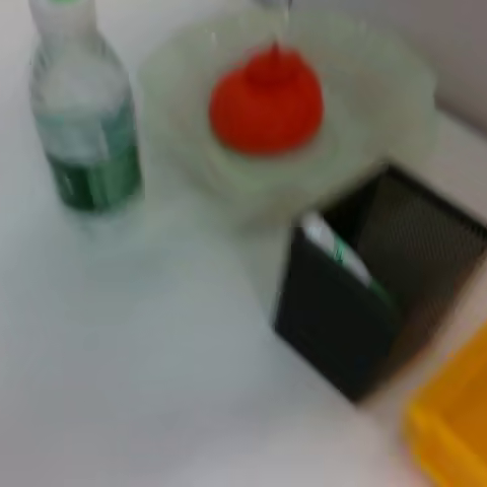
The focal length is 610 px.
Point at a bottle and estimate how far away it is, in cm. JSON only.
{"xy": [83, 133], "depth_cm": 35.1}
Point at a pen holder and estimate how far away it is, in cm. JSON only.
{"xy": [376, 294], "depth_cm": 27.8}
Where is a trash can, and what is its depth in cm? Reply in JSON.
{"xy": [473, 437], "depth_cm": 34.6}
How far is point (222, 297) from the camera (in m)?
0.414
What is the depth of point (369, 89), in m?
0.497
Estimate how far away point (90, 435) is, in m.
0.355
